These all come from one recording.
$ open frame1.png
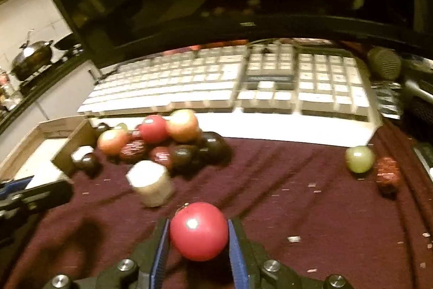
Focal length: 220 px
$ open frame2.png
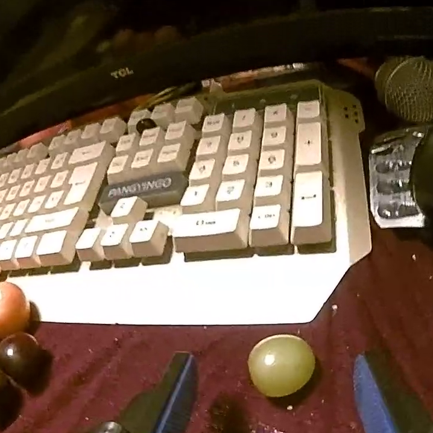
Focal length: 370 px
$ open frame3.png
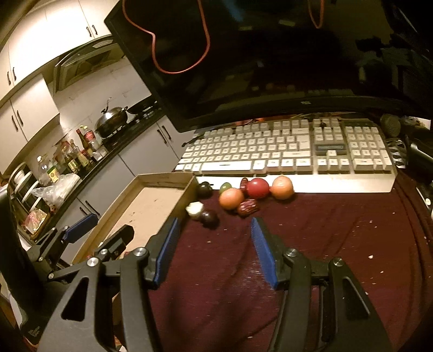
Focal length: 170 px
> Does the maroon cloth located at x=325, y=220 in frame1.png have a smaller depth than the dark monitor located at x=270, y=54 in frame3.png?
Yep
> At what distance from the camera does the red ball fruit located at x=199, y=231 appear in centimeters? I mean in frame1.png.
Around 10.6 centimetres
